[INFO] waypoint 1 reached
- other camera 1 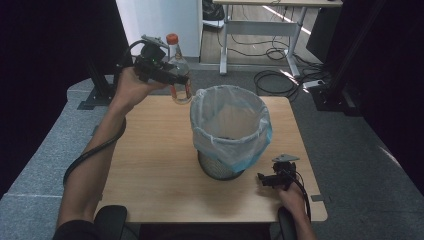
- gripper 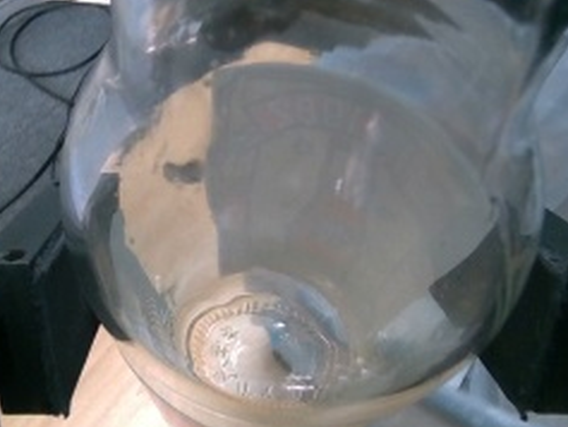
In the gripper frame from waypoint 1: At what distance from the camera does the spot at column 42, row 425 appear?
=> 0.40 m from the camera.
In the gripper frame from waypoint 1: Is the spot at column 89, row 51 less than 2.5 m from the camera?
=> yes
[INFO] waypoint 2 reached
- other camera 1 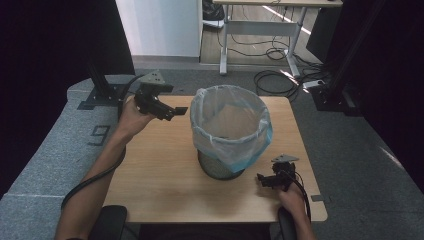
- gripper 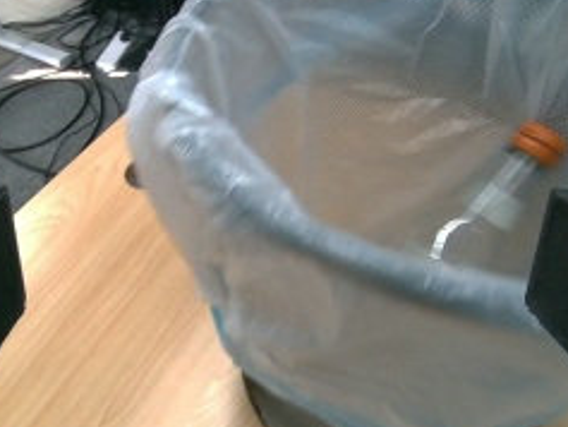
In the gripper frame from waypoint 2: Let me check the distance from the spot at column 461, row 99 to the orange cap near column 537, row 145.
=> Somewhere around 0.05 m.
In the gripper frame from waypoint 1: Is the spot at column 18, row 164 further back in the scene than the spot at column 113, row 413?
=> yes
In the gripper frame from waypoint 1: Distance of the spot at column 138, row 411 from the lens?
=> 0.42 m or so.
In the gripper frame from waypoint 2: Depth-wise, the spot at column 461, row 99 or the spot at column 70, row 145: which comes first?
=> Looks like the spot at column 461, row 99.
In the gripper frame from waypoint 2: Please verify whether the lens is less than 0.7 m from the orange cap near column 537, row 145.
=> yes
